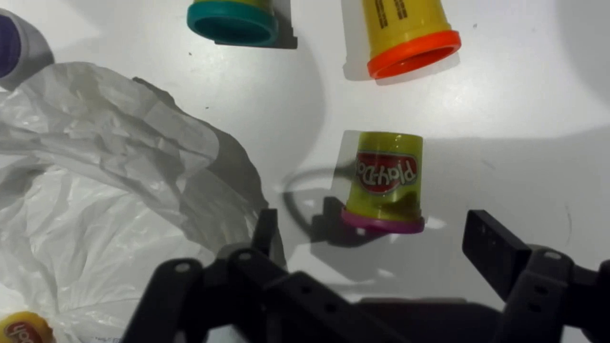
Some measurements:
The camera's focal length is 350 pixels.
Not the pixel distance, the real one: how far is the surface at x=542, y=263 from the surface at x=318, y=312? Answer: 7.7 cm.
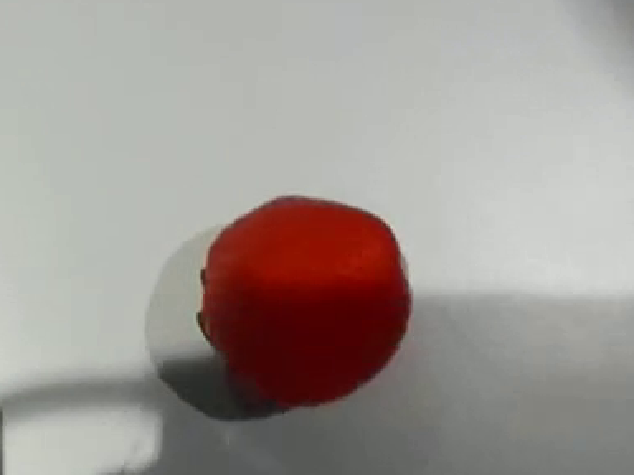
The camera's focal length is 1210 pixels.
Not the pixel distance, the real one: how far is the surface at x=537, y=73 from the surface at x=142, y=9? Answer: 9.8 cm.
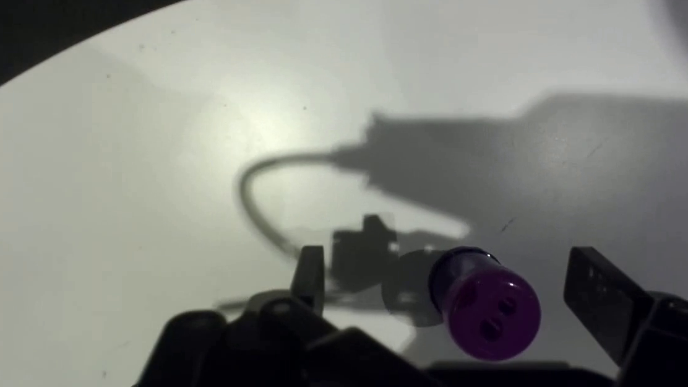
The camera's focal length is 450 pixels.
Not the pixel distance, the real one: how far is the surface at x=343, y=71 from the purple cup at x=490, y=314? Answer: 15.1 cm.
